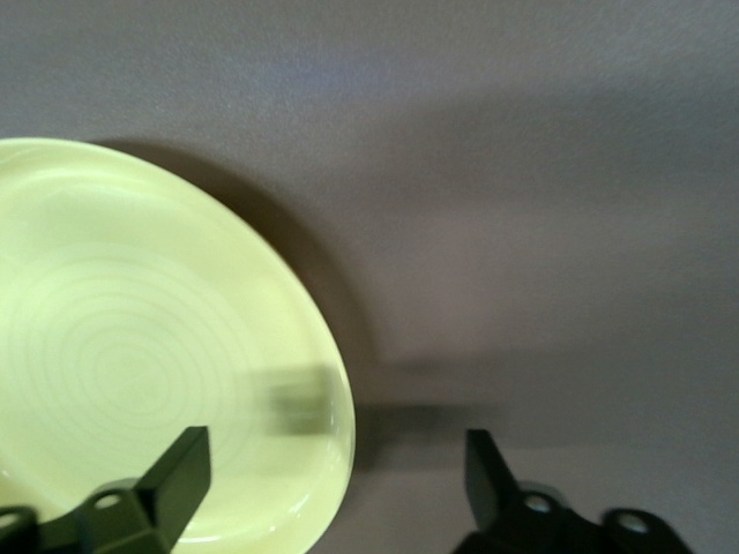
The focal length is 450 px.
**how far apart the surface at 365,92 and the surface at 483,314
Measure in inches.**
Approximately 3.1 inches

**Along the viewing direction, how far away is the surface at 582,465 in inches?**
Approximately 6.4 inches

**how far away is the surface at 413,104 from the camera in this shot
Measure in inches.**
Approximately 5.1 inches

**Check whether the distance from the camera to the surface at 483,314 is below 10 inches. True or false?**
True

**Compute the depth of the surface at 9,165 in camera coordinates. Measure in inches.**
Approximately 5.3 inches

